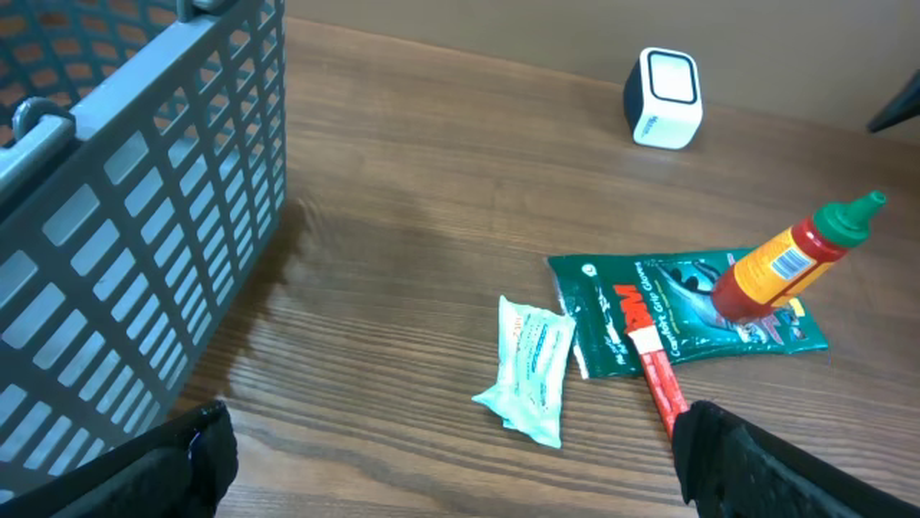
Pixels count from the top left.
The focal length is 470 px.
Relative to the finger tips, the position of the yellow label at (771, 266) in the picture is higher.
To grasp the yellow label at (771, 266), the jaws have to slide right.
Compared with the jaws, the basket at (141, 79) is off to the left.
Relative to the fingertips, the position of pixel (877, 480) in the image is lower.
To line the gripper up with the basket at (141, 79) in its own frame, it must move 5.5 centimeters up.
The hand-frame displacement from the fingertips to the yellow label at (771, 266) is 28.4 centimeters right, 12.0 centimeters down and 30.9 centimeters forward.
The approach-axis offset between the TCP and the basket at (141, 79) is 12.9 centimeters.
